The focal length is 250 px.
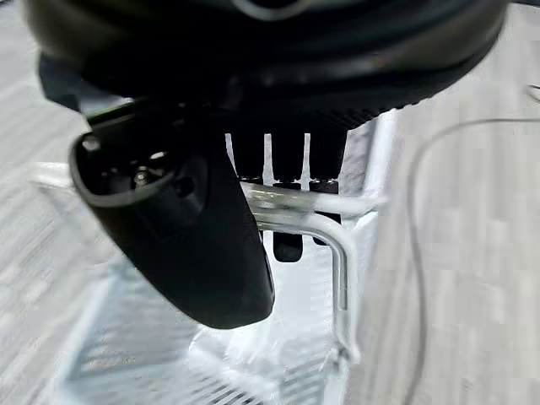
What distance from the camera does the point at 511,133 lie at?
87.4 centimetres

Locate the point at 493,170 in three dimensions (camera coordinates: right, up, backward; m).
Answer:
(0.704, 0.128, -0.795)

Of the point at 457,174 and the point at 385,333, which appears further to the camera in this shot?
the point at 457,174

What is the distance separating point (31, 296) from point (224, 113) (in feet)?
3.047

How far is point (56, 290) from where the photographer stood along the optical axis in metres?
0.689

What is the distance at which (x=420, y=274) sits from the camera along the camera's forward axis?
63.0 centimetres

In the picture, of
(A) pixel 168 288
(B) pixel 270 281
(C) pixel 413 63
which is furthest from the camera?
(B) pixel 270 281

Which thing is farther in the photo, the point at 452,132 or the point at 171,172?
the point at 452,132

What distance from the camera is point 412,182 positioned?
79.0 cm

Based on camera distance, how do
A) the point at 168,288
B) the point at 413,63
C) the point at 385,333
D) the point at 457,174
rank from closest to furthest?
the point at 413,63 → the point at 168,288 → the point at 385,333 → the point at 457,174

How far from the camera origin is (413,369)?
1.721ft

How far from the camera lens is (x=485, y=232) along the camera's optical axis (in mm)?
680

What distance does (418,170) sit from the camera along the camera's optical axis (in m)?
0.814

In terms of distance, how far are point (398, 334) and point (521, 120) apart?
3.075 ft

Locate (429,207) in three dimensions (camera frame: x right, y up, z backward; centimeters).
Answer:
(46.6, 1.1, -73.7)

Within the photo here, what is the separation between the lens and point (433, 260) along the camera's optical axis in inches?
25.49

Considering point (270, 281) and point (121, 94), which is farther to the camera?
point (270, 281)

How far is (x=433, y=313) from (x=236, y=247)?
0.677 metres

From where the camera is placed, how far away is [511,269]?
24.43 inches

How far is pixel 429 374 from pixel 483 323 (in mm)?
175

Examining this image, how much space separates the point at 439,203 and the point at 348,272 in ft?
2.568

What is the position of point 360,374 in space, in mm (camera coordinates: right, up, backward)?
(189, -336, -523)

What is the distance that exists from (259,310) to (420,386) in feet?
1.994
